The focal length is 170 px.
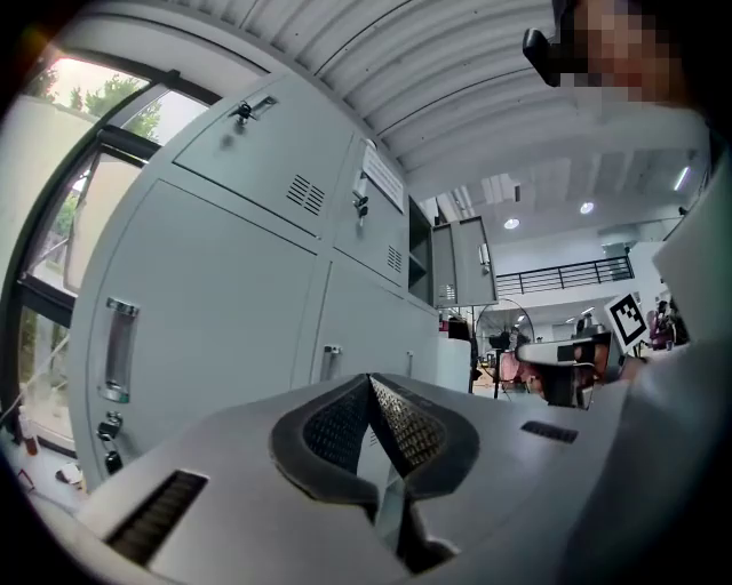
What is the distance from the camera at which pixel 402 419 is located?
74 mm

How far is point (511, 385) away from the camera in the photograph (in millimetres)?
2790

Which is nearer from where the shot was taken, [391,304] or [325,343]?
[325,343]

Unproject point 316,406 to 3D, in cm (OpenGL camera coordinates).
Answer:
(-2.2, -5.4, -7.0)

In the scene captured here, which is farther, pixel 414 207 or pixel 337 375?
pixel 414 207

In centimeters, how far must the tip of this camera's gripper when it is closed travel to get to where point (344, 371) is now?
21.8

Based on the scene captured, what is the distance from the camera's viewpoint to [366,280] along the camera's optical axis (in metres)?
0.379

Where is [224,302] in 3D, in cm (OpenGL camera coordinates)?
(-16.8, -1.3, -17.6)

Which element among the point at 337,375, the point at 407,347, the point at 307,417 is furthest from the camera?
the point at 407,347

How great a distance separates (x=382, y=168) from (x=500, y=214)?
6.039 metres

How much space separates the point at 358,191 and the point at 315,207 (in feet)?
0.516

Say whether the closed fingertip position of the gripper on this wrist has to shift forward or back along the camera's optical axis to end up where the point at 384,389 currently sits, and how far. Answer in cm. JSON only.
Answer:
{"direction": "back", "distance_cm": 1.8}

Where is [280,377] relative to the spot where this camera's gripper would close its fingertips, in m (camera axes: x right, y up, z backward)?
(-0.125, -0.068, -0.104)

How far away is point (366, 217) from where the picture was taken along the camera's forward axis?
16.07 inches

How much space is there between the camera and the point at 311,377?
0.250 m

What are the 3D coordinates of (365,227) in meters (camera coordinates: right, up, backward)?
(0.003, 0.152, -0.399)

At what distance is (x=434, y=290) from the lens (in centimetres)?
72.1

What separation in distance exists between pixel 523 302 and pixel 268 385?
720.3cm

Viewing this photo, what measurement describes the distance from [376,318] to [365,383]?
0.289 m

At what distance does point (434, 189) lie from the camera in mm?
1454

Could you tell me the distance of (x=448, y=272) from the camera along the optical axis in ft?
2.320

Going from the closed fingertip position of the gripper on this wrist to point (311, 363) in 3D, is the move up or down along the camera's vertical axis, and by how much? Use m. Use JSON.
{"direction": "down", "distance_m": 0.061}

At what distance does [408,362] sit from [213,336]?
0.472 metres

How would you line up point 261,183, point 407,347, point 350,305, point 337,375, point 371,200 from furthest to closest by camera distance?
point 407,347
point 371,200
point 350,305
point 337,375
point 261,183

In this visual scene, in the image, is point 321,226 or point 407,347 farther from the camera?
point 407,347

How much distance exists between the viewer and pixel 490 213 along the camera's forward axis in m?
4.435

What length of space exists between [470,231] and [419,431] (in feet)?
2.780
